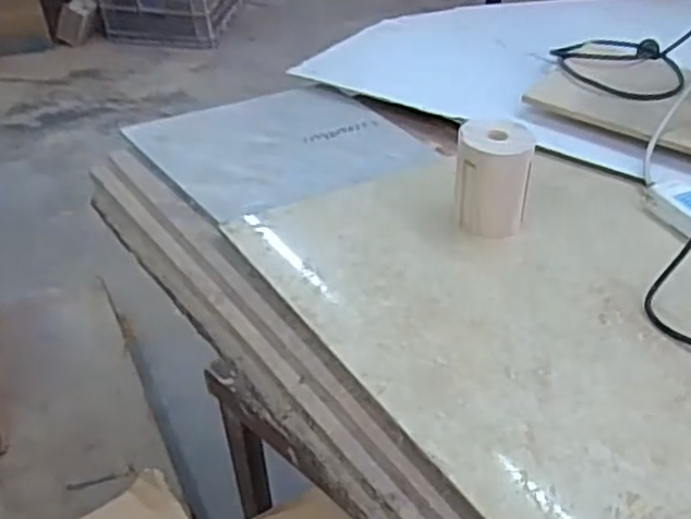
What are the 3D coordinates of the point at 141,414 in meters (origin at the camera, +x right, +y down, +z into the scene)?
(-0.355, 0.291, 1.379)

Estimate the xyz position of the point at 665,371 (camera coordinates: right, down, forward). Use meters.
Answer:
(0.286, 0.098, 0.587)

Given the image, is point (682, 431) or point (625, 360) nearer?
point (682, 431)

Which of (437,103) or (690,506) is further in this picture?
(437,103)

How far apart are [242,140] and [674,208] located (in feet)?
1.729

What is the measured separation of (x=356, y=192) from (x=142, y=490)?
0.384 meters

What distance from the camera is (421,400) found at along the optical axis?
58.1 cm

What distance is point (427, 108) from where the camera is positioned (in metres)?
1.001

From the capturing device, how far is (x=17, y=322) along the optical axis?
1.435 meters

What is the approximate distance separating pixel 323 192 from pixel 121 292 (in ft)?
2.994

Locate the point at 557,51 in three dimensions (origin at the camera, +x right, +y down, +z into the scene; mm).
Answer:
(322, -306, 1076)

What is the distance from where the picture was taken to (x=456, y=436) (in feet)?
1.799

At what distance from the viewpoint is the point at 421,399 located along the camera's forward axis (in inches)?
22.93

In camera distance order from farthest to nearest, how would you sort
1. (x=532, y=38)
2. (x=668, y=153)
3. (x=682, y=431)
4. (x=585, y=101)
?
(x=532, y=38)
(x=585, y=101)
(x=668, y=153)
(x=682, y=431)

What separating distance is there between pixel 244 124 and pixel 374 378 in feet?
1.613

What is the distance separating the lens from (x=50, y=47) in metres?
2.707

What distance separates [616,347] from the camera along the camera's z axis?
2.023 ft

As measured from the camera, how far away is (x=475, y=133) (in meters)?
0.747

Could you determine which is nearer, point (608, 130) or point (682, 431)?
point (682, 431)

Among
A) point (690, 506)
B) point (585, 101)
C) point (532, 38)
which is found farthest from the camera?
point (532, 38)

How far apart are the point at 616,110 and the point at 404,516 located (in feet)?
2.115

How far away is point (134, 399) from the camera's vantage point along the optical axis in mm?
1402

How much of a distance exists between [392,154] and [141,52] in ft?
6.936
